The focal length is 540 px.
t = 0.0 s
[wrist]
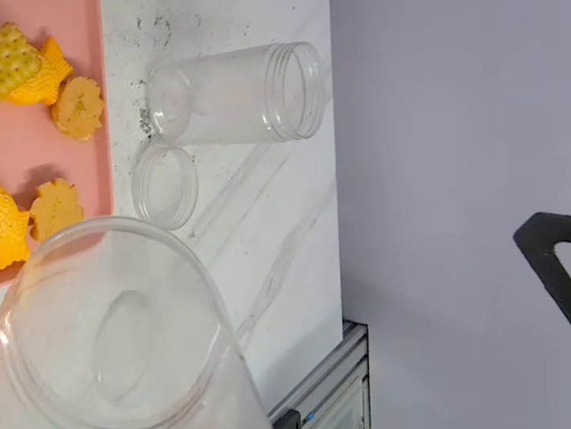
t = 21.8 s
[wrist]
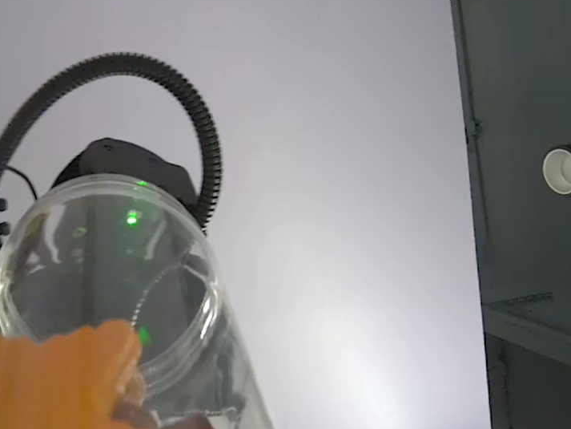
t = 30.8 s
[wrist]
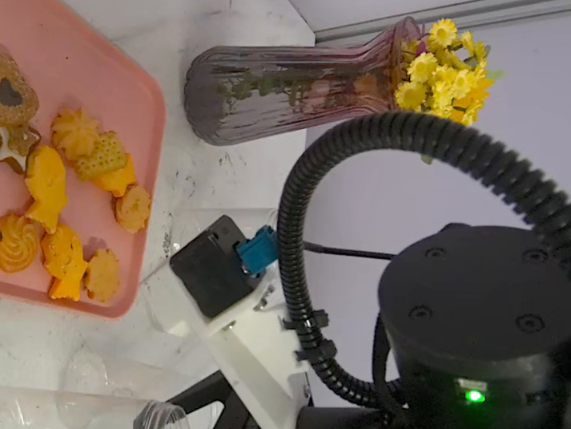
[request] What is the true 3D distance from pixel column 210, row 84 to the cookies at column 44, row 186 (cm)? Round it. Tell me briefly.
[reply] Close to 25 cm.
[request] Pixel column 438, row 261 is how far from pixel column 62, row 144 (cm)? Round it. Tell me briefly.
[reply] Best guess: 30 cm.
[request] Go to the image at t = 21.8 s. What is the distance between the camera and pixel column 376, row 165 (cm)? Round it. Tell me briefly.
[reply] Roughly 90 cm.
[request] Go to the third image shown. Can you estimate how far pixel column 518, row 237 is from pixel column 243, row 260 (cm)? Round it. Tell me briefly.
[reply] Approximately 9 cm.
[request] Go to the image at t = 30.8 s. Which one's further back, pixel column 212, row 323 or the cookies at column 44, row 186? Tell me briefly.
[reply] The more distant is the cookies at column 44, row 186.
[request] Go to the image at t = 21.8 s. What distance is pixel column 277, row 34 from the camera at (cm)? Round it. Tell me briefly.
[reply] I'd estimate 83 cm.
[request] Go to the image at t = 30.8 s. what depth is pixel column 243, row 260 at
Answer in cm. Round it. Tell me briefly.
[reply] Pixel column 243, row 260 sits about 23 cm away.
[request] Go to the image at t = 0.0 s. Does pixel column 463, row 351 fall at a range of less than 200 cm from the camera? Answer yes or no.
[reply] yes
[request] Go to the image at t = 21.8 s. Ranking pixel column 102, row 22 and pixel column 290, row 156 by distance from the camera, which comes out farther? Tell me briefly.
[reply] That's pixel column 290, row 156.
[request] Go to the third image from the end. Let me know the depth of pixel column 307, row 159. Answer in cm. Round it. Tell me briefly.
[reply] Its depth is about 68 cm.
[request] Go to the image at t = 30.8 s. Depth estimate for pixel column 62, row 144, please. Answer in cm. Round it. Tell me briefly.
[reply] Roughly 40 cm from the viewpoint.
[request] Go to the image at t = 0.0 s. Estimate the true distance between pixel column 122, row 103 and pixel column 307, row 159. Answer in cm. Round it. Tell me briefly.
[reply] They're about 31 cm apart.
